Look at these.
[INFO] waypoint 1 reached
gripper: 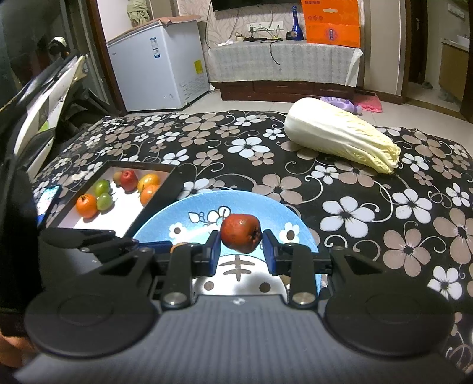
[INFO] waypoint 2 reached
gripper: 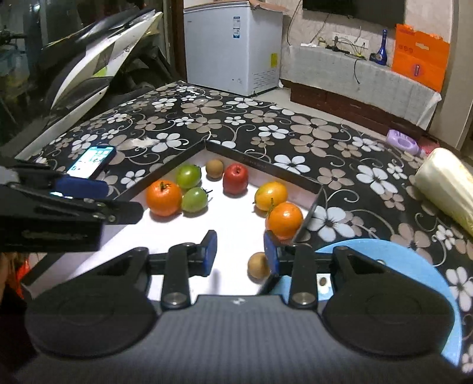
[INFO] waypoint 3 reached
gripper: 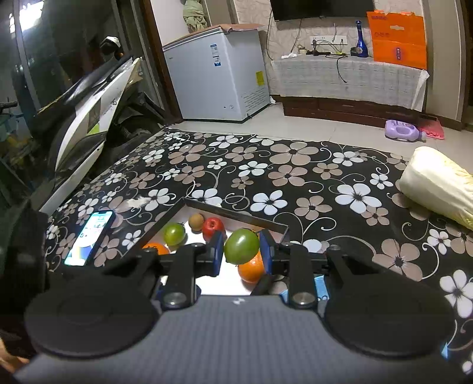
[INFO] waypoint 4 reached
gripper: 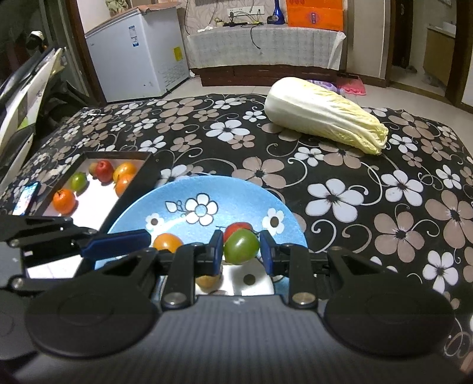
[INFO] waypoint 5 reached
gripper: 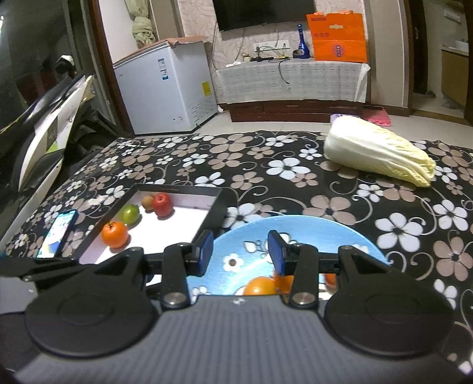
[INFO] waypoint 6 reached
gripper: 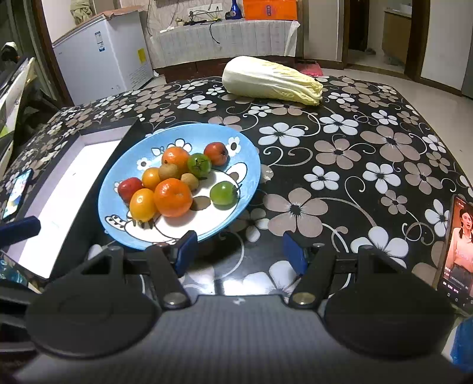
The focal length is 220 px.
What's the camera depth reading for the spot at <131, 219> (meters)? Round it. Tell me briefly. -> 0.24 meters from the camera.
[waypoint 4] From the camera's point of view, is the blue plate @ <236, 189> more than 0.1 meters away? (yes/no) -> yes
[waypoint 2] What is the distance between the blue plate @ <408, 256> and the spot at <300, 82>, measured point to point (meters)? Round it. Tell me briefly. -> Around 1.78 meters.
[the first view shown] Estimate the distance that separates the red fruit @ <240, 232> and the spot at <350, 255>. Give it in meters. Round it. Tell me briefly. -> Roughly 0.07 meters.
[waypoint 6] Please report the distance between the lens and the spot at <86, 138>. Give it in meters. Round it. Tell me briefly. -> 0.38 meters or so.
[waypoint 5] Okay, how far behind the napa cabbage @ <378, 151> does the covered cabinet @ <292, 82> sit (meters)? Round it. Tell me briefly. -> Roughly 1.25 meters farther from the camera.
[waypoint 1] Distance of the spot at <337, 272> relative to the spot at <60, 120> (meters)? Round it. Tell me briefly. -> Close to 1.42 meters.
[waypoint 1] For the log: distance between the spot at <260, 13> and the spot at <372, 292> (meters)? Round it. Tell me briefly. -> About 2.22 meters apart.
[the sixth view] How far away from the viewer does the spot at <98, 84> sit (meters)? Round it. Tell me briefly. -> It's about 1.62 meters away.
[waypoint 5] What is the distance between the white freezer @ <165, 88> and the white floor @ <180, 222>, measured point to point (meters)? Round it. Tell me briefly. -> Around 1.76 meters, point to point.
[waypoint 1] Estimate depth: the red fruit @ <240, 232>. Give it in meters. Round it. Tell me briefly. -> Somewhere near 0.13 meters.
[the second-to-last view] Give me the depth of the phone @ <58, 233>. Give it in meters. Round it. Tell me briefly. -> 0.32 meters.
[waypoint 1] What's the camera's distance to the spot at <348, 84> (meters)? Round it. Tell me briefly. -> 1.38 meters from the camera.
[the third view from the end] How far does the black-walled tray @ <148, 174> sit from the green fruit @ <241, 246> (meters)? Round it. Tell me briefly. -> Approximately 0.20 meters.
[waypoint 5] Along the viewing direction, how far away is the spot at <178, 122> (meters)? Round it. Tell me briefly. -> Estimated at 1.92 meters.
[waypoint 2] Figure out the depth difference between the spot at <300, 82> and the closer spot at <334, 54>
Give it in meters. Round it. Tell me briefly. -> About 0.31 meters.
